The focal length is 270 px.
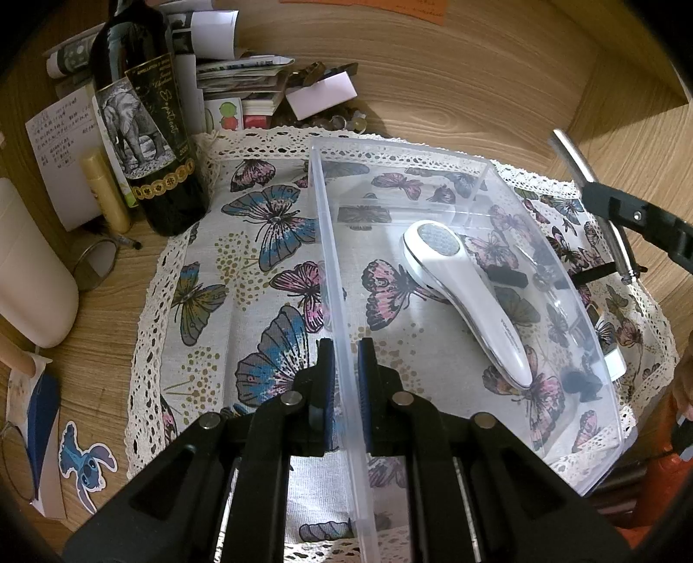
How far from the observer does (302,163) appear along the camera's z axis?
25.4cm

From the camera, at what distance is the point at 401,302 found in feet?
0.63

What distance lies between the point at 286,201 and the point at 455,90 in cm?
30.4

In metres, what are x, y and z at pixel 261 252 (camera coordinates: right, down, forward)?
(-0.067, -0.022, 0.203)

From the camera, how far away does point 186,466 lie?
1.87 inches

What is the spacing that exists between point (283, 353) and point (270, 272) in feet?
0.21

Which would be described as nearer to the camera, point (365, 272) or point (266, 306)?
point (266, 306)

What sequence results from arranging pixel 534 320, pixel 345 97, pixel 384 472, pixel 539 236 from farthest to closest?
pixel 345 97
pixel 534 320
pixel 539 236
pixel 384 472

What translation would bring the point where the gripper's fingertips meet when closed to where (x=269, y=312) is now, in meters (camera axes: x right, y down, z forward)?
(-0.052, -0.012, 0.043)

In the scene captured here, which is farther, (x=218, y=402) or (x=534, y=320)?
(x=534, y=320)

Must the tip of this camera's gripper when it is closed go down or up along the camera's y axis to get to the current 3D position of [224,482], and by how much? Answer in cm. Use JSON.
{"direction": "down", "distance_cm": 1.9}

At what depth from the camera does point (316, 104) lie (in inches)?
9.47

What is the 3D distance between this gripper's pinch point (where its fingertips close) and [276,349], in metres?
0.05

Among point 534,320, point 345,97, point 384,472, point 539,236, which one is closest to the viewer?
point 384,472

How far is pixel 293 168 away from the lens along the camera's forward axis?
25.3 cm

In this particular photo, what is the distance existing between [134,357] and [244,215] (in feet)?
0.51

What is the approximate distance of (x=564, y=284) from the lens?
135 millimetres

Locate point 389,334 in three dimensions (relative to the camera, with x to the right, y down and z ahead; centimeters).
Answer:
(2.9, 3.7, 17.6)

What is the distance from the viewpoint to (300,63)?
0.25 meters

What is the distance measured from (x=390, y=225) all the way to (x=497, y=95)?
317 millimetres

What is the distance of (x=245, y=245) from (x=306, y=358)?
10.6cm

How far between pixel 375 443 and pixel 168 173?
228mm

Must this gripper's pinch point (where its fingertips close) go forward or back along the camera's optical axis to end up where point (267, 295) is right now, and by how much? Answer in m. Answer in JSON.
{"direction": "forward", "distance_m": 0.052}

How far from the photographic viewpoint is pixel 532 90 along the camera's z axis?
0.898ft

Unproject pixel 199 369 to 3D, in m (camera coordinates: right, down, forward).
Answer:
(-0.093, 0.057, 0.143)

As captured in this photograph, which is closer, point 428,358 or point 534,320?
point 428,358

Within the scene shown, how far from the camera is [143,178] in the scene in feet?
0.51
